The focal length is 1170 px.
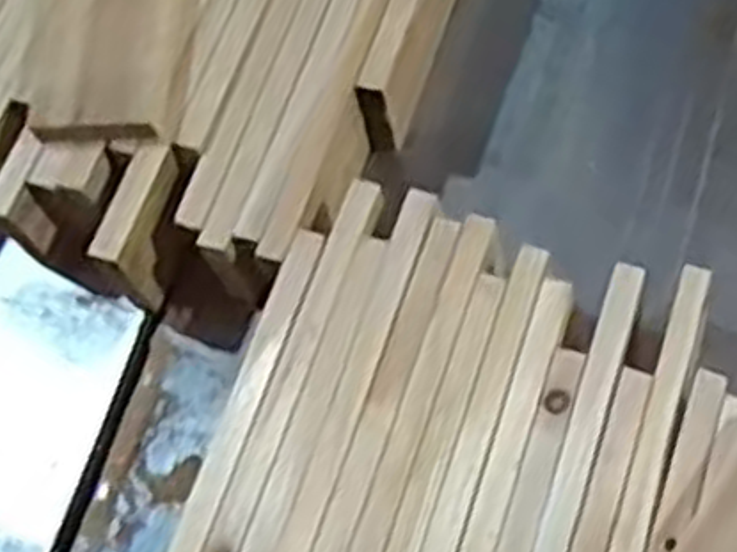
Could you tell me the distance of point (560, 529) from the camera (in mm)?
624

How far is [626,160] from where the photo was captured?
2.611 feet

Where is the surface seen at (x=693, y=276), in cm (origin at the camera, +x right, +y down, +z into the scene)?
(19.2, 0.0, 66.4)

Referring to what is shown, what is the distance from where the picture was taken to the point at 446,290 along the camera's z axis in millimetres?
696

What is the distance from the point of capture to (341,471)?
657mm

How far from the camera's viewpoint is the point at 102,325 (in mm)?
807

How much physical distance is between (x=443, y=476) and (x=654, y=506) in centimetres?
11.7

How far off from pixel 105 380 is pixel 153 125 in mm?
166

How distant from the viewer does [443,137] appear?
82.8 centimetres

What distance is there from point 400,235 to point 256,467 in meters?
0.160

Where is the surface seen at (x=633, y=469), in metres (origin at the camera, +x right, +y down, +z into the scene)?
(0.147, 0.107, 0.629)

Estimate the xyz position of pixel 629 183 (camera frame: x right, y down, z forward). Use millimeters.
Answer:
(182, -64, 787)

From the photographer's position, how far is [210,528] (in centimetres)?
65.8

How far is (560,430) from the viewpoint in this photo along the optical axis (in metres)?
0.647

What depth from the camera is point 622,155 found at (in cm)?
79.7
